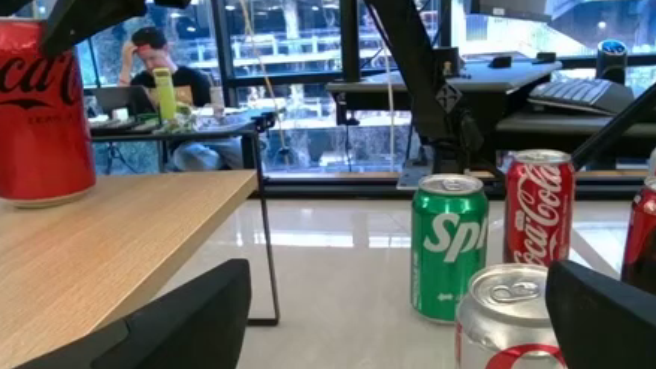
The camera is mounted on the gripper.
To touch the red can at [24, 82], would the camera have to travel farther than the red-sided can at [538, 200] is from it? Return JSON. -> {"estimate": "no"}
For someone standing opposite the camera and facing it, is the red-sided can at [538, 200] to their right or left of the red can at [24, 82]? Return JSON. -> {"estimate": "left"}
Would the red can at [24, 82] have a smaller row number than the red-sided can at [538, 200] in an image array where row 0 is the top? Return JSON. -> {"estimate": "yes"}
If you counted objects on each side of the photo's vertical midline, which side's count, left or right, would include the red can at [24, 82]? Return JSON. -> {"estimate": "left"}
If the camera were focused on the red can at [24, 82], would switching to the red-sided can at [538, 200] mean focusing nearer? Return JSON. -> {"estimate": "no"}
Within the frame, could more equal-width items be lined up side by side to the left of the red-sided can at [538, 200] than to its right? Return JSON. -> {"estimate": "yes"}
